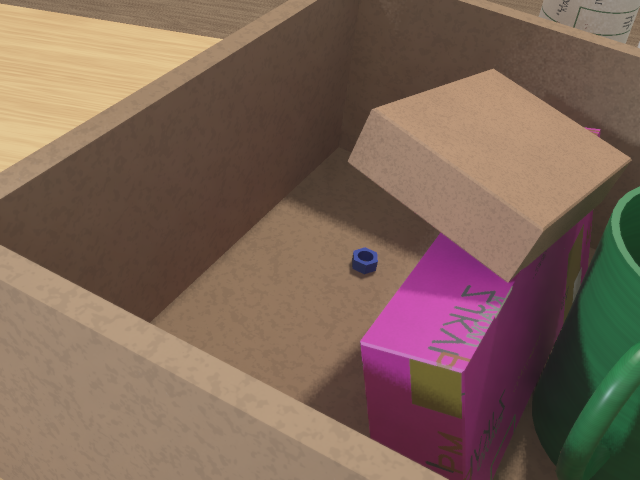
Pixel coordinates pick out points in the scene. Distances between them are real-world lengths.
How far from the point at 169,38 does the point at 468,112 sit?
348 millimetres

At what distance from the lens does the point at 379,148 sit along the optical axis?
1.002 ft

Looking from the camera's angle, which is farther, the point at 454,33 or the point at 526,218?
the point at 454,33

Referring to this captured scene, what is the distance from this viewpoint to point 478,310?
0.280 metres

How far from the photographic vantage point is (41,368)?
245 mm

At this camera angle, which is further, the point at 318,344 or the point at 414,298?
the point at 318,344

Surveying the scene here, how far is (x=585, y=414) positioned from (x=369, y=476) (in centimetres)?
11.1

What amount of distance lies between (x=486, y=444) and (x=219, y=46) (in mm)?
203

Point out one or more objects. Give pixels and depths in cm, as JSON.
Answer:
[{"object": "box", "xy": [466, 352], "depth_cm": 26.2}]

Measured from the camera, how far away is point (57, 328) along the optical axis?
0.746ft

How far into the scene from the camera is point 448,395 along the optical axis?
0.264 metres

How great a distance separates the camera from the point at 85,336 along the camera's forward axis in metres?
0.222

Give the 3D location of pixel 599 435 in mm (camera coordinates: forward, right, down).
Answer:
(269, 95, 66)

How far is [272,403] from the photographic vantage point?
20.5 centimetres

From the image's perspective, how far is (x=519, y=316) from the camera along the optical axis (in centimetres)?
30.9

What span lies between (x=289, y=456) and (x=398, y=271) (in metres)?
0.234

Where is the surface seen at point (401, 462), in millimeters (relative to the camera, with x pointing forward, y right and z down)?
(196, 20, 55)

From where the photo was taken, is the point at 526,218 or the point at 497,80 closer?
the point at 526,218
